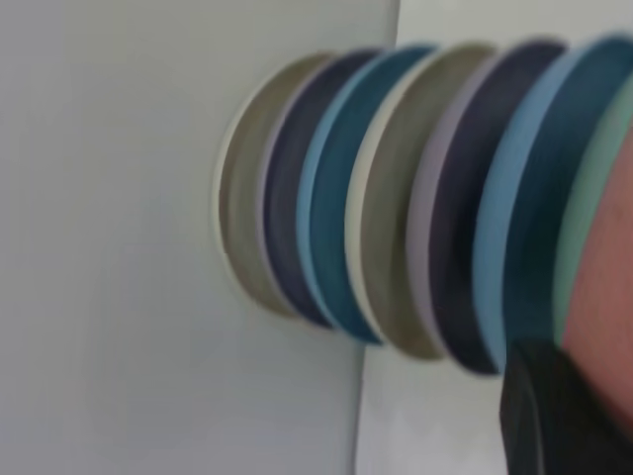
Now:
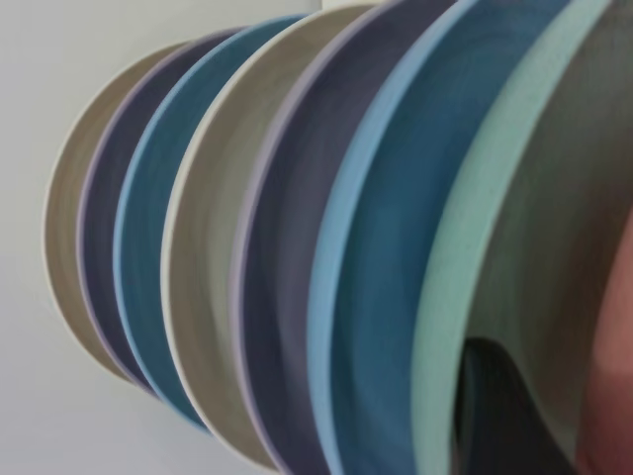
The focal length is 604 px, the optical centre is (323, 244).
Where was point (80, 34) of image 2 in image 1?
[227, 34]
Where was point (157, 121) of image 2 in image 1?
[349, 91]
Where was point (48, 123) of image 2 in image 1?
[194, 96]
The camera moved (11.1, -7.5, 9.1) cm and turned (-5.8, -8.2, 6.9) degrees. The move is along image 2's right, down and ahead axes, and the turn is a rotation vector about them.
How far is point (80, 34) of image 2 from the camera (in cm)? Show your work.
Match in image 1: (227, 34)
Lens distortion: small
With the camera's turn undone = (227, 34) rotated by (5.8, 8.2, -6.9) degrees = (283, -25)
Shift in x = 283 - 80 = 203 px
Pixels from centre = 283 - 323 = -40 px
Depth = (focal length * move right - pixels from centre * move ahead) / shift = (604 * 11.1 - (-40) * 9.1) / 203 = (6704.4 - (-364)) / 203 = 7068.4 / 203 = 34.8 cm
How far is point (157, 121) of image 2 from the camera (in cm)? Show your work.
Match in image 1: (349, 91)
Lens distortion: small
With the camera's turn undone = (349, 91) rotated by (5.8, 8.2, -6.9) degrees = (415, 14)
Shift in x = 415 - 157 = 258 px
Pixels from centre = 415 - 323 = 92 px
Depth = (focal length * move right - pixels from centre * move ahead) / shift = (604 * 11.1 - 92 * 9.1) / 258 = (6704.4 - 837.2) / 258 = 5867.2 / 258 = 22.7 cm
